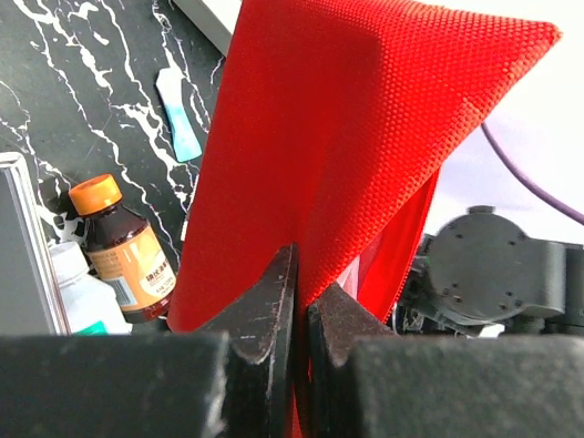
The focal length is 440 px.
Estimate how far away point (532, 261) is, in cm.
22.2
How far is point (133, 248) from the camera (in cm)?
28.0
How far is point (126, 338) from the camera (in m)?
0.03
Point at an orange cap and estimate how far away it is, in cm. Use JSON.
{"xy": [99, 193], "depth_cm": 27.1}
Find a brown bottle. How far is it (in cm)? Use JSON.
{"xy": [123, 250], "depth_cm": 27.6}
